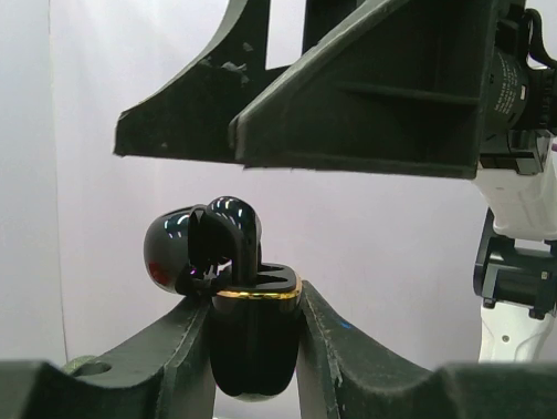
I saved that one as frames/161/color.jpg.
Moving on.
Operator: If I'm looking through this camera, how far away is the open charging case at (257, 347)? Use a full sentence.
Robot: The range from the camera to the open charging case at (257, 347) is 10.7 cm.
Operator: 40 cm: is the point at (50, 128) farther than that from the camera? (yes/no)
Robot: yes
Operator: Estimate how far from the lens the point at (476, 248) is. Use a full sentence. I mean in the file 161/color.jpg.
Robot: The point at (476, 248) sits 69.1 cm from the camera.
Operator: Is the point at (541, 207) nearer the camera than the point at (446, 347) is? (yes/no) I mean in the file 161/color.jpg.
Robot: yes
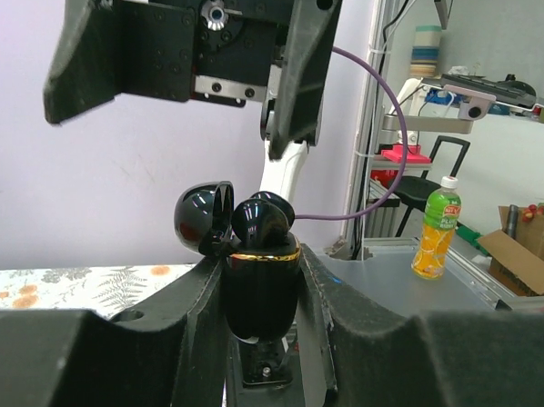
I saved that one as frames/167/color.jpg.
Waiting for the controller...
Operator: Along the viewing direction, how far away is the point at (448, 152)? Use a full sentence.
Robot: The distance from the camera to the point at (448, 152) is 215.6 cm.
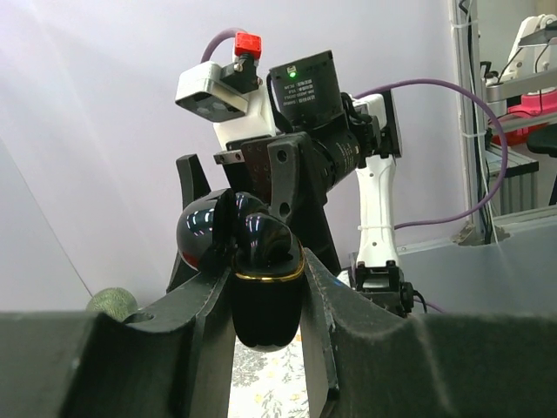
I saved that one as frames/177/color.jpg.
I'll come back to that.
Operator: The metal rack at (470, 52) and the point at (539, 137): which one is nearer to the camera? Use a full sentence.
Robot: Checking the metal rack at (470, 52) against the point at (539, 137), the one with less depth is the metal rack at (470, 52).
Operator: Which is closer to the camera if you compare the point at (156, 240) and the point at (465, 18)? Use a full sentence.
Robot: Weighing the point at (156, 240) against the point at (465, 18) for camera distance, the nearer is the point at (465, 18).
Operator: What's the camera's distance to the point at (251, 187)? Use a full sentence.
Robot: The camera sees the point at (251, 187) at a depth of 28.7 cm.
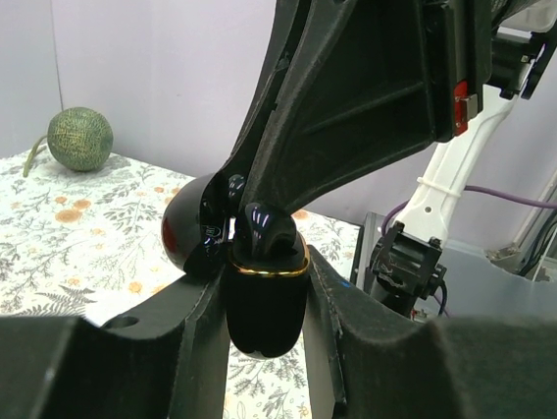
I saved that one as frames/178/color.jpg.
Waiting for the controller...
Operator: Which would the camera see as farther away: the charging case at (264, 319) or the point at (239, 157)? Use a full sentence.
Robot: Of the charging case at (264, 319) and the point at (239, 157), the one sitting further away is the point at (239, 157).
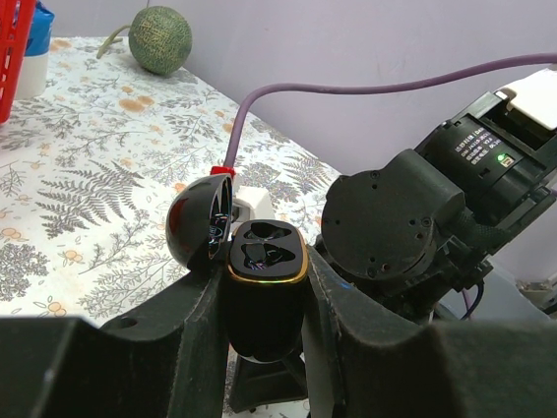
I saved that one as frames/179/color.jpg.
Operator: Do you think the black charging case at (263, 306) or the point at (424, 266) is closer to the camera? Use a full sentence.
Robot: The black charging case at (263, 306) and the point at (424, 266) differ in depth, and the closer of them is the black charging case at (263, 306).
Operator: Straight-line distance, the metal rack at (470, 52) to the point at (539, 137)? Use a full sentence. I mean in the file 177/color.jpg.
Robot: The actual distance between the metal rack at (470, 52) and the point at (539, 137) is close to 127.3 cm.
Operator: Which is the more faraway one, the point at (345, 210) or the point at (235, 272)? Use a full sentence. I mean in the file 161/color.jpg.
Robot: Between the point at (345, 210) and the point at (235, 272), the more distant from the lens is the point at (345, 210).
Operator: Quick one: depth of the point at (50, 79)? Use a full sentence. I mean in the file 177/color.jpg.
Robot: In camera coordinates, the point at (50, 79) has a depth of 74.9 cm.
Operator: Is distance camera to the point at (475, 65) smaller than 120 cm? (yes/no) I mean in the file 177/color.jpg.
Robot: yes
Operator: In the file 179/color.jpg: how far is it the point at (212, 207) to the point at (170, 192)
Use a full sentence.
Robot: The Euclidean distance from the point at (212, 207) to the point at (170, 192) measures 42.3 cm.
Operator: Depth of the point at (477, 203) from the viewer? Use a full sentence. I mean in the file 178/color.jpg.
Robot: From the lens, the point at (477, 203) is about 74.3 cm away.
